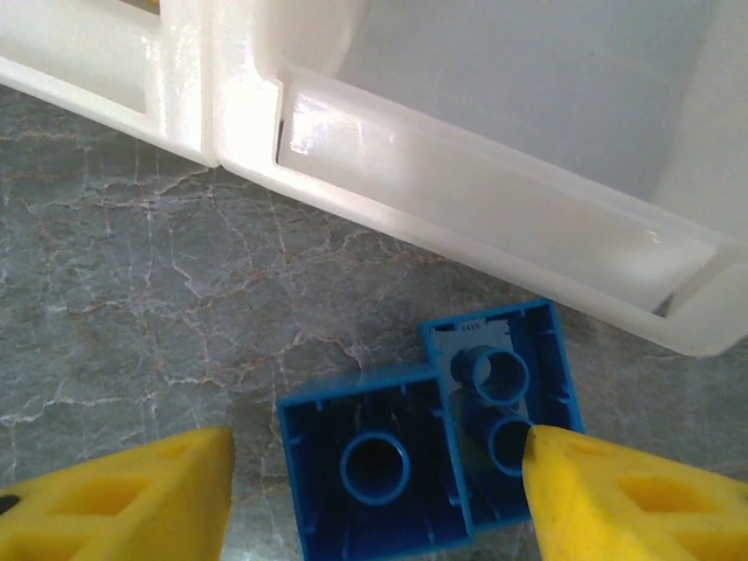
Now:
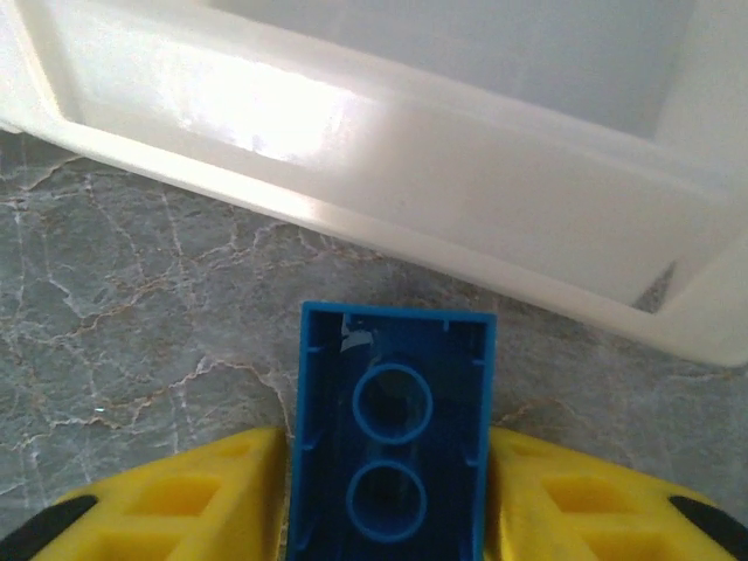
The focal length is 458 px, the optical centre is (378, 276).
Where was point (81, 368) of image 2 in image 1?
[196, 338]
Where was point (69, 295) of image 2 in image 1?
[189, 279]
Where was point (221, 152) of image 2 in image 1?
[373, 176]
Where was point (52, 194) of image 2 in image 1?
[179, 199]
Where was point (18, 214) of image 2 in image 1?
[149, 213]
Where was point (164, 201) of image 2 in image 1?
[272, 210]
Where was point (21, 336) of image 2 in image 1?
[147, 310]
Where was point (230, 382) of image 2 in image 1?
[321, 352]
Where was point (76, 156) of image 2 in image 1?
[201, 170]
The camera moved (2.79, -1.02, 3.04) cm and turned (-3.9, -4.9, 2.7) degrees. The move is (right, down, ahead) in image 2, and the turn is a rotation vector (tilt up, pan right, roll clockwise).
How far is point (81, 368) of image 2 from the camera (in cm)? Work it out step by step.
In image 1: (196, 338)
Lens distortion: small
Without the rotation = (196, 338) rotated by (3.9, 4.9, -2.7) degrees = (243, 312)
Shift in x = 243 - 81 = 162 px
Pixels from centre = 243 - 378 = -135 px
Depth = (focal length · move right - pixels from centre · move ahead) / shift = (458 · 2.79 - (-135) · 3.04) / 162 = (1277.82 - (-410.4)) / 162 = 1688.22 / 162 = 10.4 cm
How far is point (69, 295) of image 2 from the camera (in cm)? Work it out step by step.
In image 1: (189, 279)
Lens distortion: small
Without the rotation = (189, 279) rotated by (3.9, 4.9, -2.7) degrees = (233, 256)
Shift in x = 233 - 69 = 164 px
Pixels from centre = 233 - 378 = -145 px
Depth = (focal length · move right - pixels from centre · move ahead) / shift = (458 · 2.79 - (-145) · 3.04) / 164 = (1277.82 - (-440.8)) / 164 = 1718.62 / 164 = 10.5 cm
